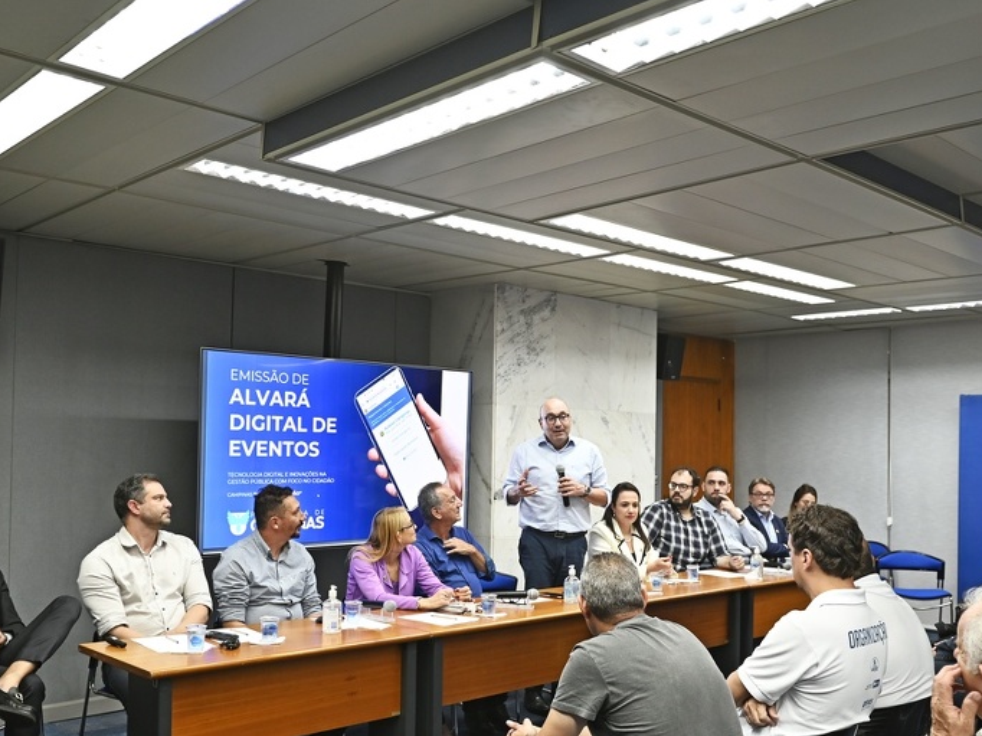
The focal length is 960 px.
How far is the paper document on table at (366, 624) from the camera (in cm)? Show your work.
Endpoints: (342, 625), (390, 625)
True span ≈ 21.3 cm
Apparent span = 390 - 342 = 48 px
Distance from the camera = focal length × true span / apparent span = 960 × 21.3 / 48 = 426.0 cm
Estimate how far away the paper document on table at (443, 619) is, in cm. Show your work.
Endpoints: (402, 614), (472, 622)
True span ≈ 32.5 cm
Apparent span = √((472 - 402)² + (622 - 614)²) = 70 px
Distance from the camera = focal length × true span / apparent span = 960 × 32.5 / 70 = 445.7 cm
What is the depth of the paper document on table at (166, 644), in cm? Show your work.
Endpoints: (135, 642), (188, 637)
True span ≈ 20.7 cm
Apparent span = √((188 - 135)² + (642 - 637)²) = 53 px
Distance from the camera = focal length × true span / apparent span = 960 × 20.7 / 53 = 374.9 cm
